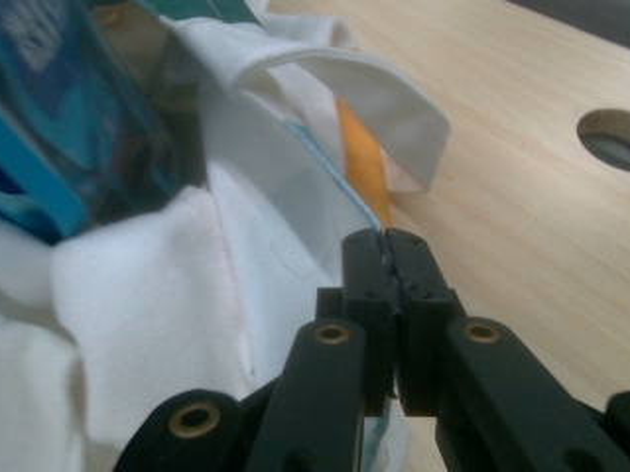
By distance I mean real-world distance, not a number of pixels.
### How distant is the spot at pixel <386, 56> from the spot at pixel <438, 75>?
3.5 centimeters

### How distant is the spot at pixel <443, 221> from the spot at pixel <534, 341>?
6.2 centimeters

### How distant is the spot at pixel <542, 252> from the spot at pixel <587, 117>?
9.8 centimeters

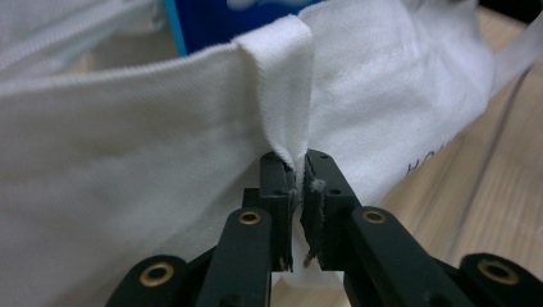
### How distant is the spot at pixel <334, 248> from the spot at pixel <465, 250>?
16.6 centimeters

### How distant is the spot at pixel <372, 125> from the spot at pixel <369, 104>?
1.2 centimeters

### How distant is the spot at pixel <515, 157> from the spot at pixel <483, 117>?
5.1 centimeters

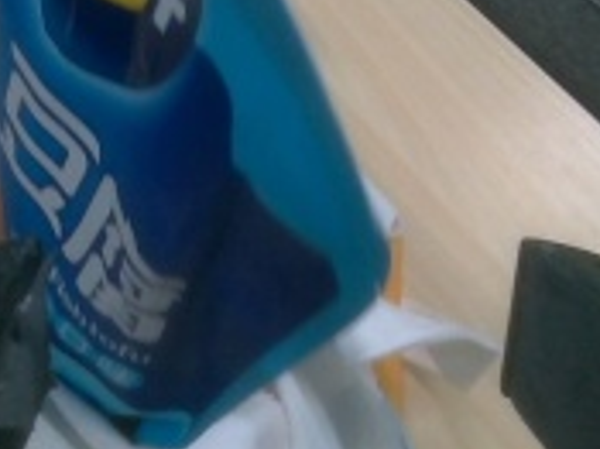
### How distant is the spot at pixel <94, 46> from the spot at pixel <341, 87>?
27.3 centimeters

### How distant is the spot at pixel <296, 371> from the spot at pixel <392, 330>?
3.7 centimeters

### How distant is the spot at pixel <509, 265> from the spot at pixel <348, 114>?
10.9 centimeters

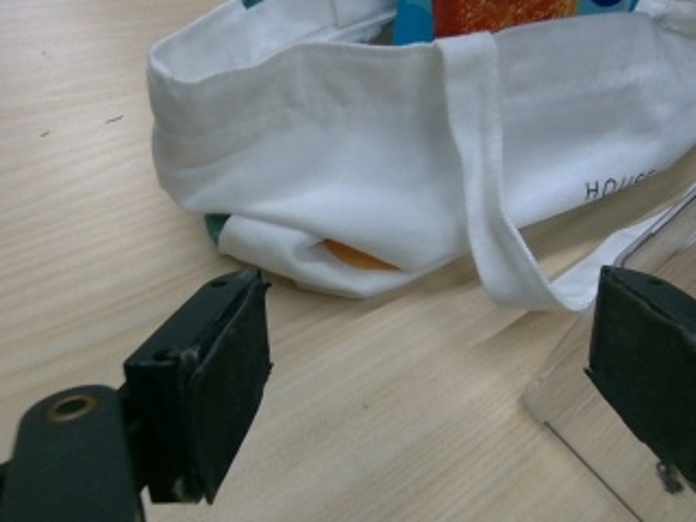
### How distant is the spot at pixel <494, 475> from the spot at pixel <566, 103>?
15.8 centimeters

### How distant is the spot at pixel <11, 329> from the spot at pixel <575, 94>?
24.7 centimeters

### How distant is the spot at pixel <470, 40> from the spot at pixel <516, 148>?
5.3 centimeters

